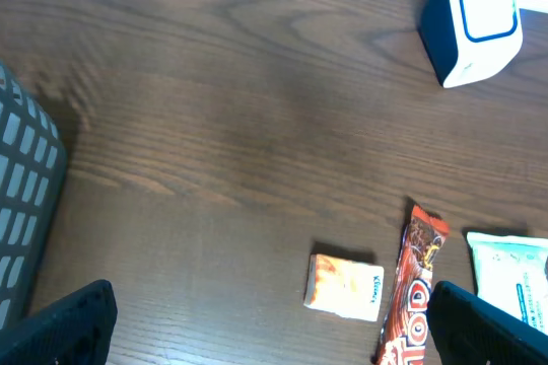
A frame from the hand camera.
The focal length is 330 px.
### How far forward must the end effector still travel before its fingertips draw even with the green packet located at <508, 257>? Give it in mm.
Around 214 millimetres to go.

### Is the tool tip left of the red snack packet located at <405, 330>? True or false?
true

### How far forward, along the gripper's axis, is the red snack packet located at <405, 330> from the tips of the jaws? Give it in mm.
161 millimetres.

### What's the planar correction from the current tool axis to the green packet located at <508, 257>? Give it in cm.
You'd move 26.1 centimetres right and 15.6 centimetres down.

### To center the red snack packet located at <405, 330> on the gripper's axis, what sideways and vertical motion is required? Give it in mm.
Shift 137 millimetres right and 206 millimetres down.

